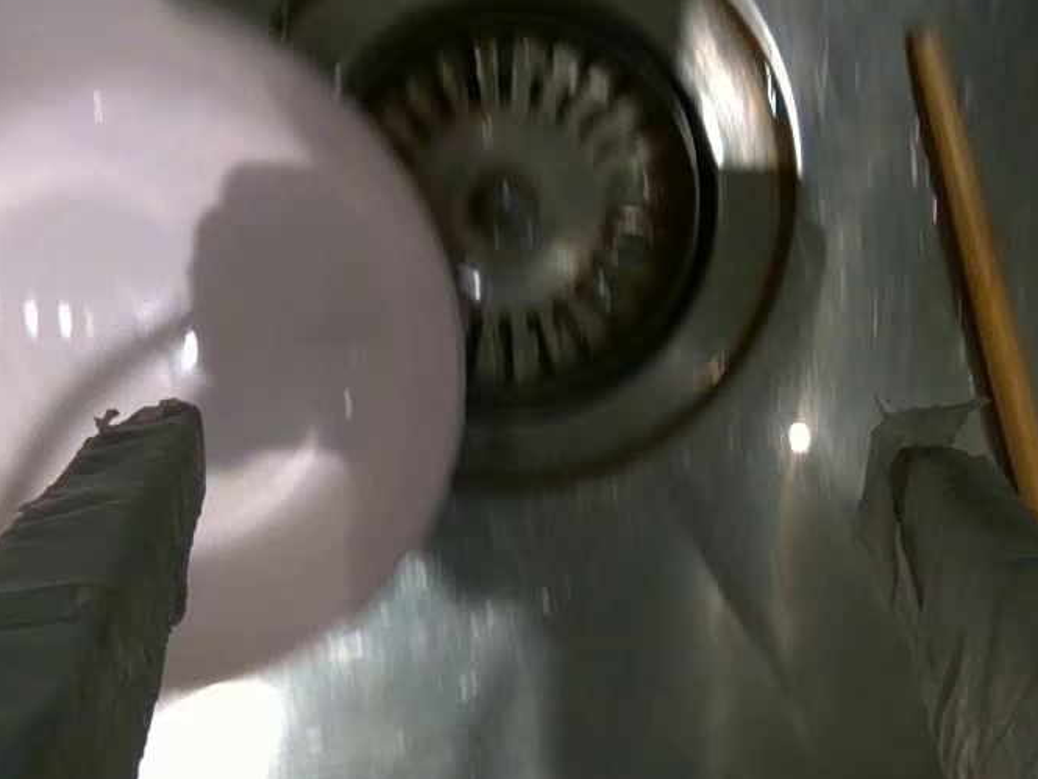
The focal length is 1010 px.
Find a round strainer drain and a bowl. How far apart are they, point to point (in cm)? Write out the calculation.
Round strainer drain: pixel (529, 116), depth ≈ 21.3 cm
Bowl: pixel (64, 213), depth ≈ 21.0 cm
Gap in the image plane ≈ 10.0 cm
Depth gap = 21.3 - 21.0 = 0.3 cm
Distance = sqrt(gap in the image plane^2 + depth gap^2) = sqrt(10.0^2 + 0.3^2) = 10.0 cm
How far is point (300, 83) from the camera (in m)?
0.204
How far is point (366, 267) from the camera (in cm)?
21.6
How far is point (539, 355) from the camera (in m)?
0.224
